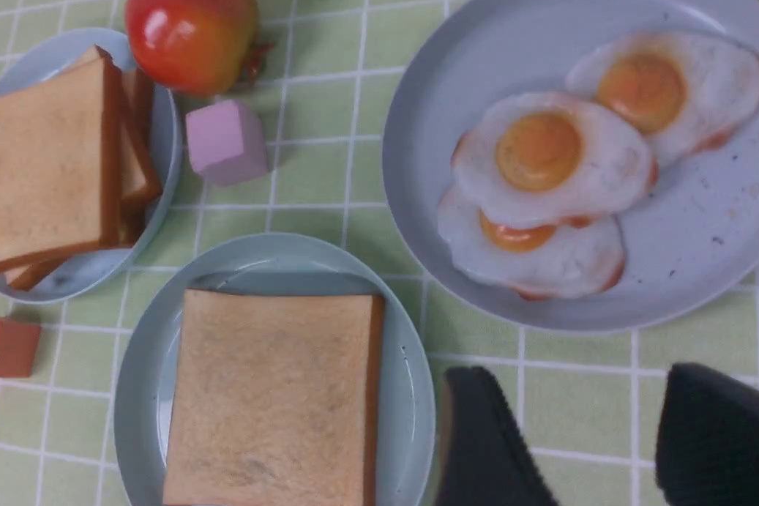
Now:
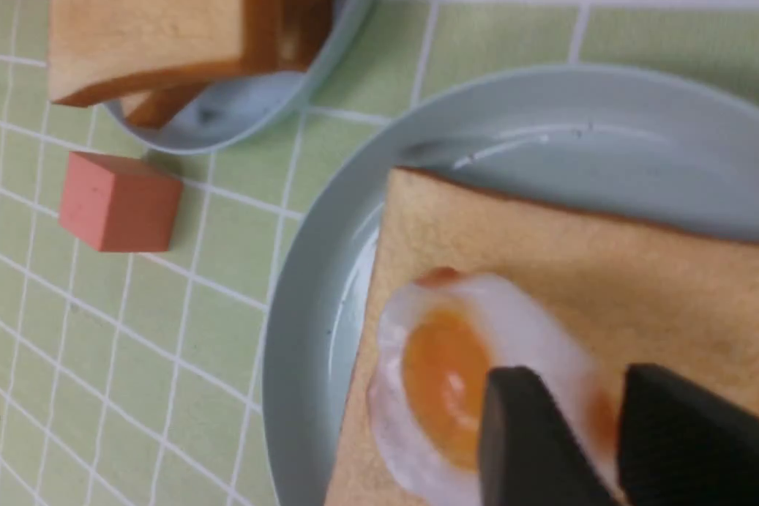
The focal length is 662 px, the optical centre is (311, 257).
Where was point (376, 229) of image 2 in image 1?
[178, 327]
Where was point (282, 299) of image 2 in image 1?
[125, 379]
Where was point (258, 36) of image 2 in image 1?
[108, 227]
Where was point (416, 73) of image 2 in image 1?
[193, 243]
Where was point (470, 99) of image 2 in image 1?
[221, 251]
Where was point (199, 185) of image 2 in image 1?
[54, 326]
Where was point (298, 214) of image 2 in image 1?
[129, 330]
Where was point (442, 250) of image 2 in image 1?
[215, 326]
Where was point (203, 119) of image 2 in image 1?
[57, 283]
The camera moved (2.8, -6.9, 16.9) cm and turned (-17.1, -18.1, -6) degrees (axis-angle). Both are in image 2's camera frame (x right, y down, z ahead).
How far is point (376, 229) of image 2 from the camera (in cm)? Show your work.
Same point in image 1: (178, 327)
Lens distortion: small
With the camera's turn undone = (178, 327) rotated by (17.1, 18.1, 6) degrees = (394, 123)
Parallax in y = 123 - 229 = -106 px
Pixels from centre = 123 - 257 = -134 px
Depth = (focal length × move down - pixels from centre × move ahead) / parallax = (662 × (-6.9) - (-134) × 16.9) / (-106) = (-4567.8 - (-2264.6)) / (-106) = -2303.2 / (-106) = 21.7 cm
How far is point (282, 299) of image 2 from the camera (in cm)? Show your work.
Same point in image 1: (125, 379)
Lens distortion: small
With the camera's turn undone = (125, 379) rotated by (17.1, 18.1, 6) degrees = (340, 169)
Parallax in y = 169 - 299 = -130 px
Pixels from centre = 169 - 257 = -88 px
Depth = (focal length × move down - pixels from centre × move ahead) / parallax = (662 × (-6.9) - (-88) × 16.9) / (-130) = (-4567.8 - (-1487.2)) / (-130) = -3080.6 / (-130) = 23.7 cm
